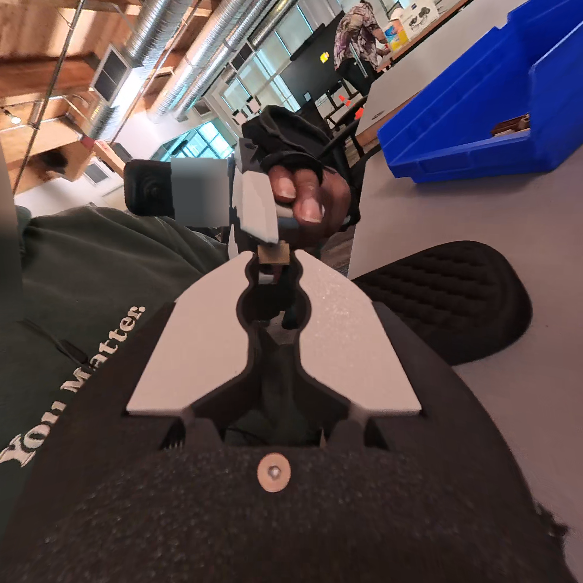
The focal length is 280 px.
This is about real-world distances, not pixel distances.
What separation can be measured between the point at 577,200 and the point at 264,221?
270mm

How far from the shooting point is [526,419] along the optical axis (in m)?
0.165

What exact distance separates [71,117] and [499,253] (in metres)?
5.753

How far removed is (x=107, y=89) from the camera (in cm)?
329.8

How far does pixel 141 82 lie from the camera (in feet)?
11.449

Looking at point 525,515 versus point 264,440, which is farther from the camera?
point 264,440

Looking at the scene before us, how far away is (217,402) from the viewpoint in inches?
2.66

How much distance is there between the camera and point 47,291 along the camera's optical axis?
229 millimetres

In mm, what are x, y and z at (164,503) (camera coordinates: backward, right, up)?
(-47, -21, -34)

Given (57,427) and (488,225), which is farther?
(488,225)

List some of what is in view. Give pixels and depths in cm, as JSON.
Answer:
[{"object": "person", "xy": [356, 34], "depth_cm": 242.9}, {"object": "tan brick", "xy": [273, 253], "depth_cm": 13.8}]

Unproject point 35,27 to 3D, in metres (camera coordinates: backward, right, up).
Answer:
(-2.627, -2.709, 2.796)

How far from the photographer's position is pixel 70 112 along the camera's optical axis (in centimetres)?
385.2

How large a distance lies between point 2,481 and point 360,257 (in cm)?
37.9

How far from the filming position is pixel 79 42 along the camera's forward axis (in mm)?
3192

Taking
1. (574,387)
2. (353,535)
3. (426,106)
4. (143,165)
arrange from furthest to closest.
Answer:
(426,106)
(143,165)
(574,387)
(353,535)

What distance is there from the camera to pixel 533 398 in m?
0.170

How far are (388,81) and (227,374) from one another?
1.444m
